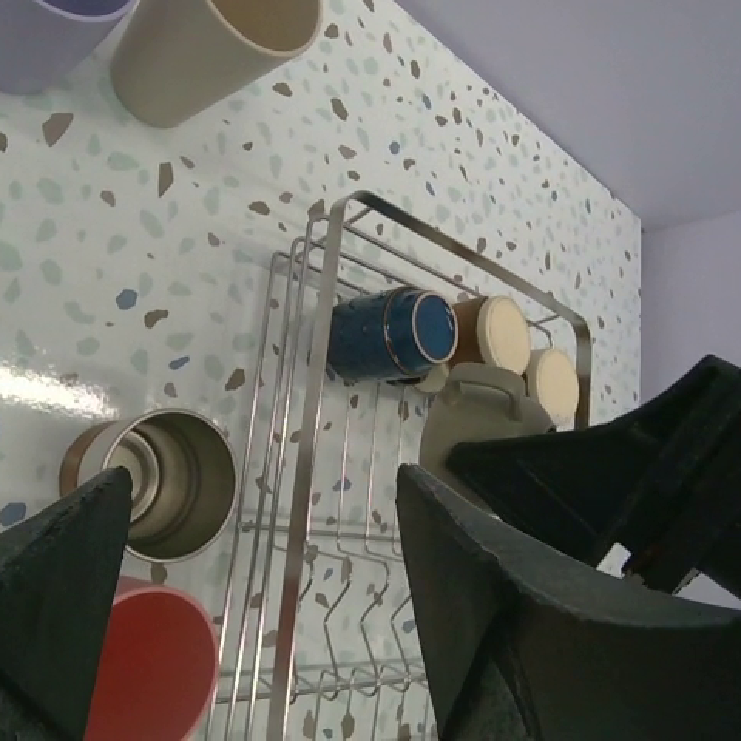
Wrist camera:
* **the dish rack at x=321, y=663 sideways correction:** 26 mm right
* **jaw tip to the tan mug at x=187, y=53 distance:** 271 mm
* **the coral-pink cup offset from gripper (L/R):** 61 mm left
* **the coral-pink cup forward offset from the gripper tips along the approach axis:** 12 mm
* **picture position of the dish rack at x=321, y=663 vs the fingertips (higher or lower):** lower
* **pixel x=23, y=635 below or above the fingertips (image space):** below
